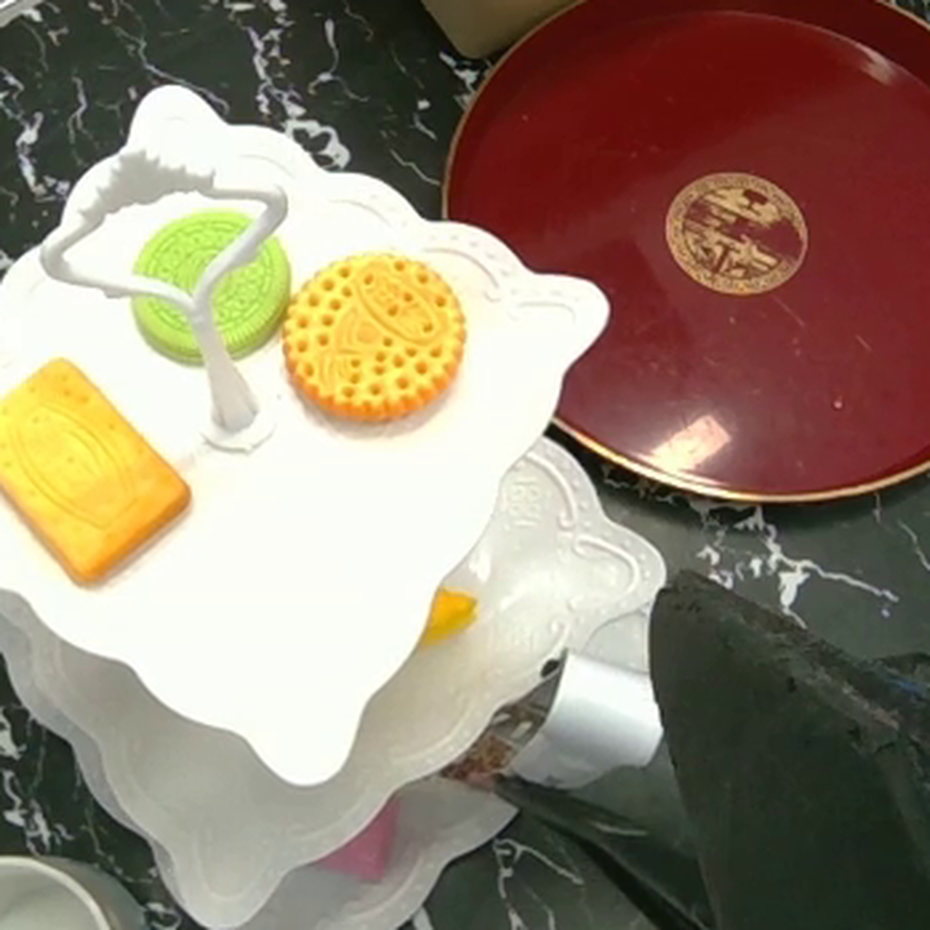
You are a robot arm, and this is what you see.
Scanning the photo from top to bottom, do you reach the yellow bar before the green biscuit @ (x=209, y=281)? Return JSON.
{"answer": "no"}

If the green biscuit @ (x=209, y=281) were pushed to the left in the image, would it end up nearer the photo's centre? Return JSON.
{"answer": "no"}

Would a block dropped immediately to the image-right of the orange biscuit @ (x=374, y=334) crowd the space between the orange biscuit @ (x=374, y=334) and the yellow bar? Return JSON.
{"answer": "no"}

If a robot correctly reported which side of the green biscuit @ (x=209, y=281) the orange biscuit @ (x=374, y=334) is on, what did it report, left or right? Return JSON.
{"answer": "right"}

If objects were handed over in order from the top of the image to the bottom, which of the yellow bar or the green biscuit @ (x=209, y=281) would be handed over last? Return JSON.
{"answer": "the yellow bar"}

